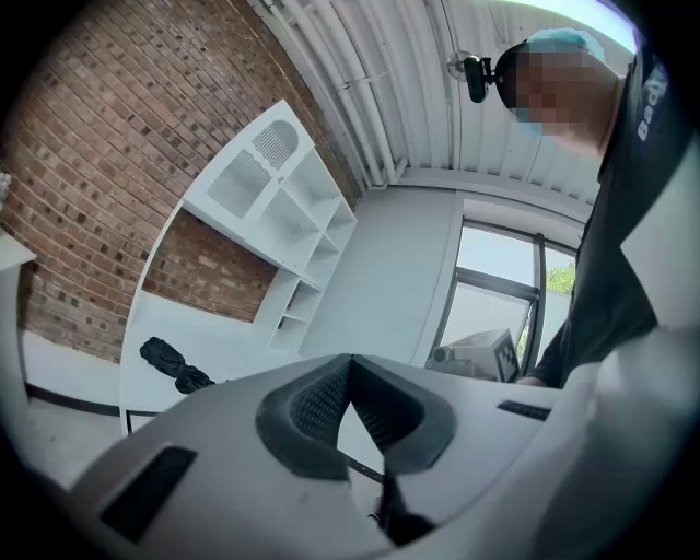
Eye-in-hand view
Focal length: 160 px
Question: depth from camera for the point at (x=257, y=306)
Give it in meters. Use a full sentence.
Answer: In camera coordinates, the point at (x=257, y=306) has a depth of 1.077 meters.

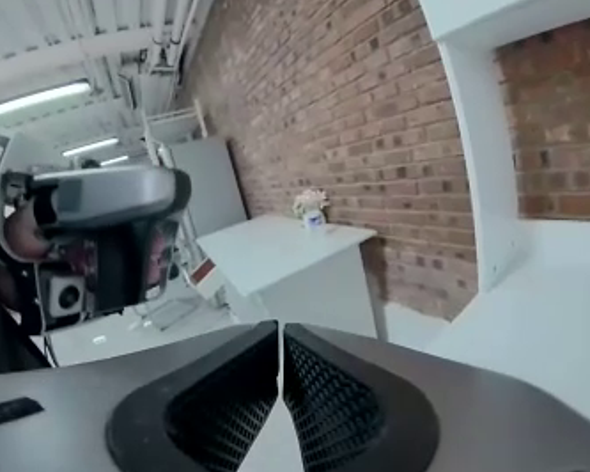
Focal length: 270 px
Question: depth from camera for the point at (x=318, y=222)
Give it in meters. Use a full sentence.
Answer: In camera coordinates, the point at (x=318, y=222) has a depth of 1.196 meters.

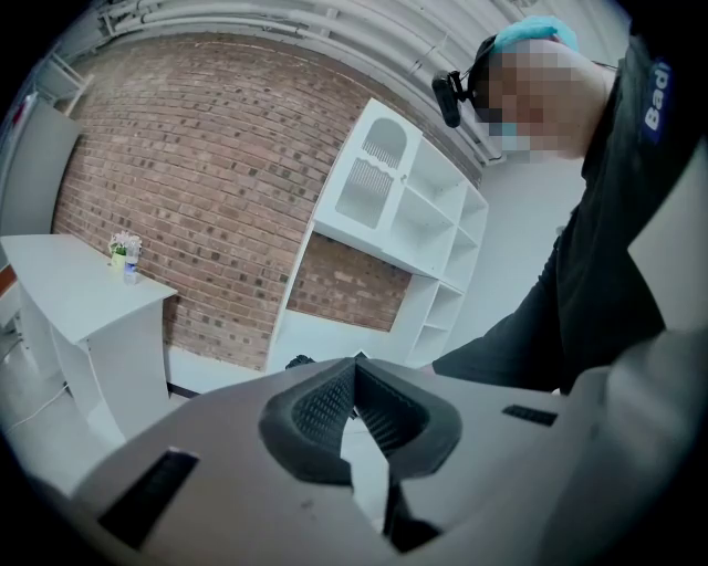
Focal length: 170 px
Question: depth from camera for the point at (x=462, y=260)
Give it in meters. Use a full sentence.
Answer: In camera coordinates, the point at (x=462, y=260) has a depth of 1.024 meters.

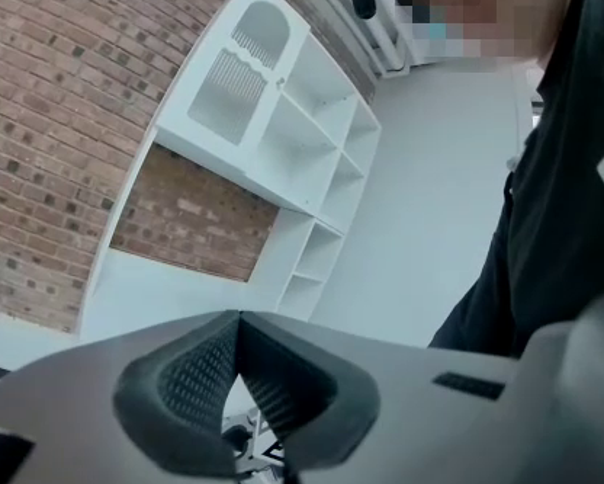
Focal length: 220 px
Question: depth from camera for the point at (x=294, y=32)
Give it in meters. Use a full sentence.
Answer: In camera coordinates, the point at (x=294, y=32) has a depth of 0.584 meters.

